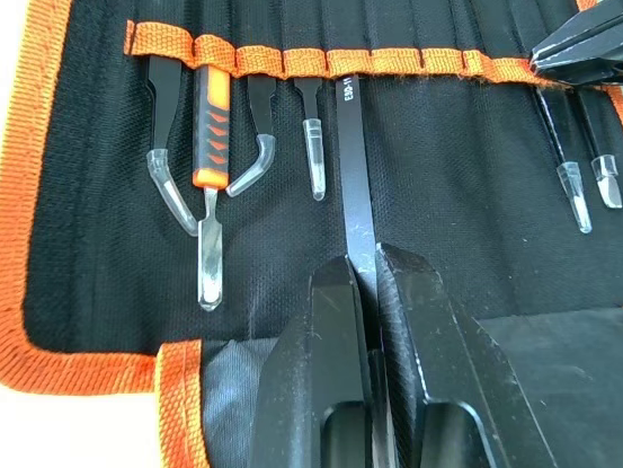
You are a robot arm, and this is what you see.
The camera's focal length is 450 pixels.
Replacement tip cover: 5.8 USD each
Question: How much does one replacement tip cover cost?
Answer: 5.8 USD

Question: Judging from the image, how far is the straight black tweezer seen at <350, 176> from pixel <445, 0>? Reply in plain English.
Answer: Looks like 3.7 inches.

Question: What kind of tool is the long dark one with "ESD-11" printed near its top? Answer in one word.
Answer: Tweezers

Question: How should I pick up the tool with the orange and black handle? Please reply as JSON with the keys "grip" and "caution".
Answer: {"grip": "Hold it by the orange and black handle and slide it out of the elastic loop", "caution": "Avoid pressing on the metal end, which has a clear cover over it"}

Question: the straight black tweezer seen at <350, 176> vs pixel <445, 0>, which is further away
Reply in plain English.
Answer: Pixel <445, 0> is the more distant one.

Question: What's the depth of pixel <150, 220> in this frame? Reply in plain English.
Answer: Depth: 5.0 inches.

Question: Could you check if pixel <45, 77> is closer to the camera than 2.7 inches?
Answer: No.

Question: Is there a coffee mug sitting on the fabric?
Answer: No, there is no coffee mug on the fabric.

